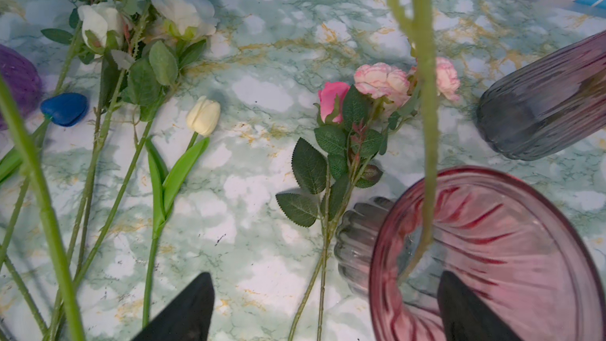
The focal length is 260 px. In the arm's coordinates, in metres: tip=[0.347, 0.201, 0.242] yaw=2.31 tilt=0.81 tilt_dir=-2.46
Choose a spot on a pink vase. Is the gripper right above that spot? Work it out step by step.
Pink vase: pixel (540, 216)
Spot straight below the gripper: (308, 252)
Offset right in the image: about 0.104 m
Offset up in the image: about 0.025 m
Image right, in the arm's axes = (cos(yaw), sin(yaw)) = (cos(2.31), sin(2.31)) = (-0.674, 0.739)
Image up, in the arm's axes = (-sin(yaw), cos(yaw)) = (-0.739, -0.674)
Move = offset right * image right + offset up * image up = 0.104 * (-0.674, 0.739) + 0.025 * (-0.739, -0.674) = (-0.089, 0.060) m
Target = tip + move = (0.347, 0.201) + (-0.089, 0.060) = (0.258, 0.261) m
Distance to move = sqrt((-0.089)^2 + 0.060^2) = 0.107 m
Lined up (within 0.02 m)? 0.107 >= 0.02, so no
